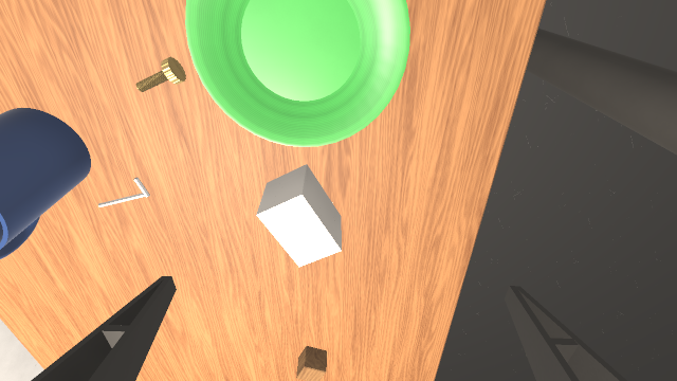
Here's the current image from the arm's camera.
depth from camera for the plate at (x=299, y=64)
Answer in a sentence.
The camera is 26.2 cm from the plate at (x=299, y=64).
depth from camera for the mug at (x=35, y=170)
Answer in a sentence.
The camera is 25.5 cm from the mug at (x=35, y=170).
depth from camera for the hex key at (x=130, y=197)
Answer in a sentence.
The camera is 33.1 cm from the hex key at (x=130, y=197).
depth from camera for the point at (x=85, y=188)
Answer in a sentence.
The camera is 33.0 cm from the point at (x=85, y=188).
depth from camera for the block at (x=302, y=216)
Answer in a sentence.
The camera is 28.5 cm from the block at (x=302, y=216).
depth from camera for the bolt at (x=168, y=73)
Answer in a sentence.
The camera is 25.2 cm from the bolt at (x=168, y=73).
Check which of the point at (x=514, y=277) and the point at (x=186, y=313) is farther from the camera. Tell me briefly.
The point at (x=514, y=277), by depth.
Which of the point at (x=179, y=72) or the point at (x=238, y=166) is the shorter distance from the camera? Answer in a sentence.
I'd say the point at (x=179, y=72).
